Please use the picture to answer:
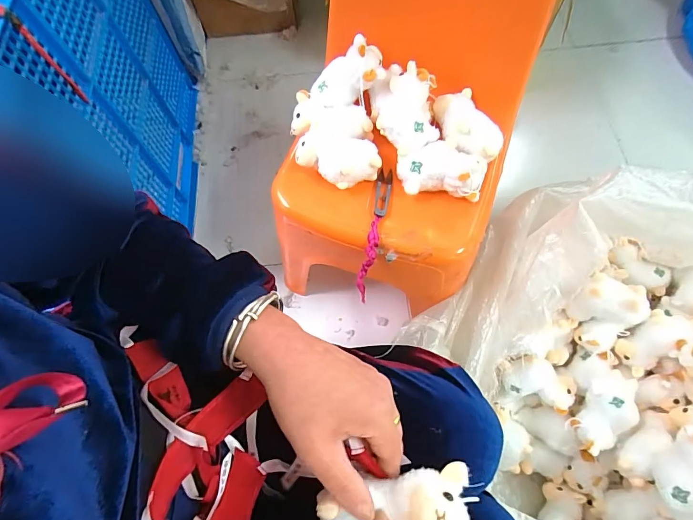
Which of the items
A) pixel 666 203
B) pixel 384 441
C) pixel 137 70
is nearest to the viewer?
pixel 384 441

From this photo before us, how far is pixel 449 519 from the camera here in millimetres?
241

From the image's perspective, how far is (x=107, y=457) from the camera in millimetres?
261

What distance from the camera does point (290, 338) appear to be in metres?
0.28

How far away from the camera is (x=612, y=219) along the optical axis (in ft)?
1.61

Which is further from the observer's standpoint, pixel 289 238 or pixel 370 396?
pixel 289 238

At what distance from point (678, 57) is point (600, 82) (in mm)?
222

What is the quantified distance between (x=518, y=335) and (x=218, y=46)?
1105 mm

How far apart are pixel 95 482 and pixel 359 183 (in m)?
0.47

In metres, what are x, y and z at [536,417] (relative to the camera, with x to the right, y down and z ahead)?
(0.338, 0.280, 0.671)

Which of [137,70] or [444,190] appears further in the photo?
[137,70]

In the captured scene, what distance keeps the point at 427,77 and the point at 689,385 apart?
606 millimetres

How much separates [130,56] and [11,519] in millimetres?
782

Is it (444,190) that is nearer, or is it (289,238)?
(444,190)

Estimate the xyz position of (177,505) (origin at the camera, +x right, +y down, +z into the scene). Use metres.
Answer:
(-0.137, 0.199, 0.305)

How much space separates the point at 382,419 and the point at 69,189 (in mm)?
259

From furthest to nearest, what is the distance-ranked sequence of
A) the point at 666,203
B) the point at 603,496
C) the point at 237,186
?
the point at 237,186 → the point at 603,496 → the point at 666,203

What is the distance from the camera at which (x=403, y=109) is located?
0.56 metres

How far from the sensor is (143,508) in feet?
0.89

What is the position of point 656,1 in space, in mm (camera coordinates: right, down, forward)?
(941, -785, 1147)

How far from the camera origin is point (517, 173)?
1.18 meters

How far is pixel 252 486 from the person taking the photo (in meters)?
0.35

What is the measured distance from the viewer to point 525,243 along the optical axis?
60.6 centimetres
